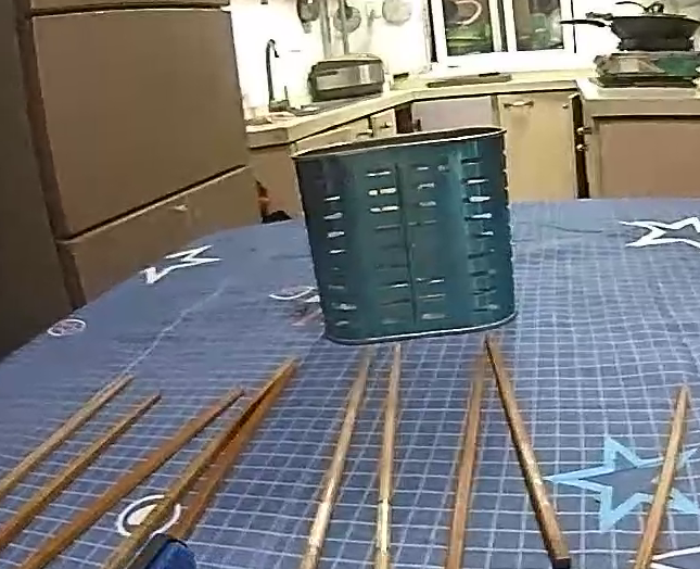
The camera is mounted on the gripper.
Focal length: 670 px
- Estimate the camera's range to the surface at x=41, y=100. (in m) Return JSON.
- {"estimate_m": 0.90}
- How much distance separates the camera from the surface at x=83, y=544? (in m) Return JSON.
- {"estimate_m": 0.31}
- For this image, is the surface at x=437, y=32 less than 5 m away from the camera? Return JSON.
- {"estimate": true}
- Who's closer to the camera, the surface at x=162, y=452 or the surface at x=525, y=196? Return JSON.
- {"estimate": "surface at x=162, y=452"}
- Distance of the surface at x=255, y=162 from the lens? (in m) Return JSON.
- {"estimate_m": 1.87}
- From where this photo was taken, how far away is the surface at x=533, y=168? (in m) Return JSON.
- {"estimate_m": 3.01}
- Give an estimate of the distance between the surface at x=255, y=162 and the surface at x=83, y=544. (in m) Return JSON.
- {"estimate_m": 1.64}
